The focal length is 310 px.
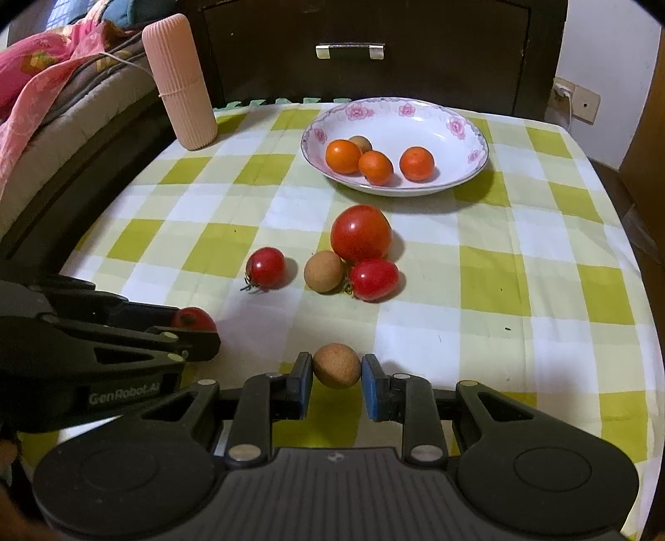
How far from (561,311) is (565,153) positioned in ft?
0.803

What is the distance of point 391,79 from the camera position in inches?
13.81

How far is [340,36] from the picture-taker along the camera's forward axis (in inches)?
12.36

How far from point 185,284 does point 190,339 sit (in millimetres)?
98

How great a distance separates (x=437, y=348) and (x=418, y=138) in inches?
9.42

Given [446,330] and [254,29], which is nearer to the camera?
[446,330]

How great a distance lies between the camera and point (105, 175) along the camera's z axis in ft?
1.032

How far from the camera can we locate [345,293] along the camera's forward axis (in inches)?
8.74

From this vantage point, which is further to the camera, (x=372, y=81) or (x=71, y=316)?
(x=372, y=81)

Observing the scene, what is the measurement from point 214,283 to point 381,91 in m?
0.346

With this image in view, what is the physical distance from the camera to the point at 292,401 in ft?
0.306

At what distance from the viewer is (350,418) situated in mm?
172

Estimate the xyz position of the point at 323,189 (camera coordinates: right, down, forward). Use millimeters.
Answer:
(-11, -96, 287)

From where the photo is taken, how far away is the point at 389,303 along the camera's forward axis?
0.701ft

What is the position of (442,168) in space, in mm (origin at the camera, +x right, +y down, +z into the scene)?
(106, -120, 277)

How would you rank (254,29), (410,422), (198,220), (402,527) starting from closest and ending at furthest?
(402,527), (410,422), (198,220), (254,29)

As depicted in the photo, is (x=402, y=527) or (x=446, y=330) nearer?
(x=402, y=527)

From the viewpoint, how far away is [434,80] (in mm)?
333

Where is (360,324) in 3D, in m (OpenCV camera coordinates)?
(0.017, 0.023, 0.207)

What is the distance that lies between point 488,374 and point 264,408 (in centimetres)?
15.7

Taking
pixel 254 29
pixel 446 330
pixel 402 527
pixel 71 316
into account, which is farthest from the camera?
pixel 254 29

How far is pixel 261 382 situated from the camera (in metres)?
0.089

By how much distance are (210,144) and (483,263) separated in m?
0.363
